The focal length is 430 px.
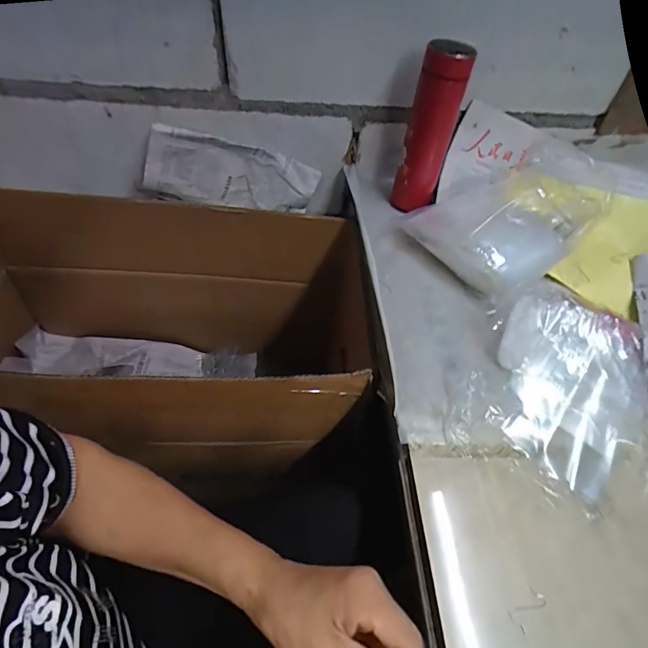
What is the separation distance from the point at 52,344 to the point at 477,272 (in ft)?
2.71

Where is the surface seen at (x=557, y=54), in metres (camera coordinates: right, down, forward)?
(0.370, -0.428, 0.674)

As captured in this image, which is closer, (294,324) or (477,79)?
(477,79)

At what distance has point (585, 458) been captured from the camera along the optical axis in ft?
1.43

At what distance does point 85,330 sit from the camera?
864 millimetres

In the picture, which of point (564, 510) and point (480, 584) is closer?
point (480, 584)

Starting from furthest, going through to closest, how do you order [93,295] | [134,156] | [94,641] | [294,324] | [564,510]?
[294,324]
[93,295]
[134,156]
[564,510]
[94,641]

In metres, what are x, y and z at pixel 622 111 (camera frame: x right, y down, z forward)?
(0.513, -0.365, 0.730)

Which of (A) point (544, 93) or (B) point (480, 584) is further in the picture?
(A) point (544, 93)

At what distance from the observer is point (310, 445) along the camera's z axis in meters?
0.62

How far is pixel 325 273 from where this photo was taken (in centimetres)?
81.5

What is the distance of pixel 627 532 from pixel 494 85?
2.147 ft

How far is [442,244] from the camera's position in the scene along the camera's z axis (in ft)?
1.90

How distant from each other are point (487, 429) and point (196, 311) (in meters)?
0.60

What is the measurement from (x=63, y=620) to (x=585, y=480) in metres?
0.45

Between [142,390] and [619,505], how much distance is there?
1.637 feet

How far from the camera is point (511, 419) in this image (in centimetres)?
45.5

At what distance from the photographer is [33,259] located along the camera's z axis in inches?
27.52

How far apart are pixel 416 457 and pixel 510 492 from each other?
3.63 inches

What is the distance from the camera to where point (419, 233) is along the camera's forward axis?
0.62 metres

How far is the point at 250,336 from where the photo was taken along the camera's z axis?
3.096 feet

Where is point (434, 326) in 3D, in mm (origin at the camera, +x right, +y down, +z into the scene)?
(138, 3, 534)

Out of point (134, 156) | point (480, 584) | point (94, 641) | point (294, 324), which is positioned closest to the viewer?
point (94, 641)
